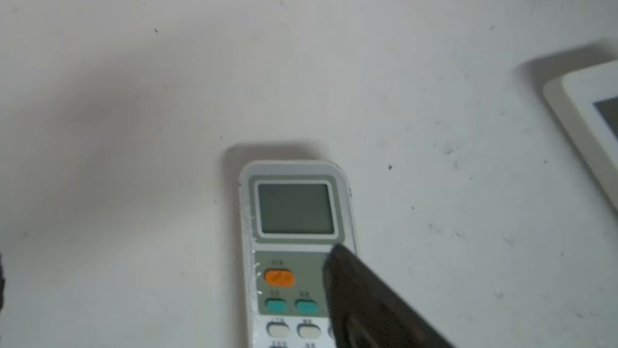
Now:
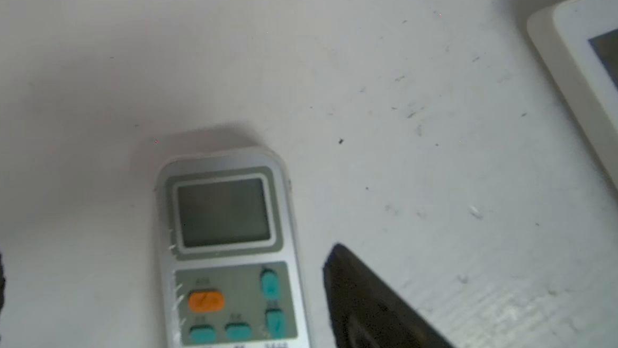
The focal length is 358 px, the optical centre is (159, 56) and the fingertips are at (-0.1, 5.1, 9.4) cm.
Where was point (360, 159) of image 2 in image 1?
[407, 184]
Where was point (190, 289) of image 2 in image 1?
[267, 268]
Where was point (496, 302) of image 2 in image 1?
[529, 317]
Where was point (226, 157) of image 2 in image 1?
[299, 165]
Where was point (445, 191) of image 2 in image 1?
[480, 218]
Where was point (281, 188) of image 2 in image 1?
[343, 193]
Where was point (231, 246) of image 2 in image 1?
[301, 236]
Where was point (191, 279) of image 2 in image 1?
[267, 259]
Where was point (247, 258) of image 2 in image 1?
[314, 246]
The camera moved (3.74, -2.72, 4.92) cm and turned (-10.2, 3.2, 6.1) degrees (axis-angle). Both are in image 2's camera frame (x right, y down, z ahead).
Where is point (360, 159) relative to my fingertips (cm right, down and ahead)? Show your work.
In image 1: (407, 184)
Lens distortion: small
Corrected for the turn = (407, 184) rotated by (10.2, -3.2, -6.1) degrees = (378, 89)
Disparity in y = 89 - 159 = -70 px
Pixels from centre = 89 - 56 = 33 px
Depth = (focal length * move down - pixels from centre * move ahead) / disparity = (358 * (-2.72) - 33 * 4.92) / (-70) = (-973.76 - 162.36) / (-70) = -1136.12 / (-70) = 16.2 cm
Right of the camera: about 9.1 cm
Down from the camera: about 4.4 cm
From the fingertips = (right, down, depth) - fingertips = (9.1, 4.4, 16.2) - (-0.1, 5.1, 9.4) = (9.2, -0.7, 6.8) cm
Between the fingers? no
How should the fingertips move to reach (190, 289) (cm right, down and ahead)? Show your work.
In image 1: (267, 268)
Lens distortion: small
Corrected for the turn = (267, 268) rotated by (10.2, -3.2, -6.1) degrees = (255, 177)
Disparity in y = 177 - 289 = -112 px
Pixels from centre = 177 - 56 = 121 px
Depth = (focal length * move down - pixels from centre * move ahead) / disparity = (358 * (-2.72) - 121 * 4.92) / (-112) = (-973.76 - 595.32) / (-112) = -1569.08 / (-112) = 14.0 cm
Right of the camera: about 1.2 cm
Down from the camera: about 8.5 cm
From the fingertips = (right, down, depth) - fingertips = (1.2, 8.5, 14.0) - (-0.1, 5.1, 9.4) = (1.3, 3.4, 4.6) cm
Between the fingers? no
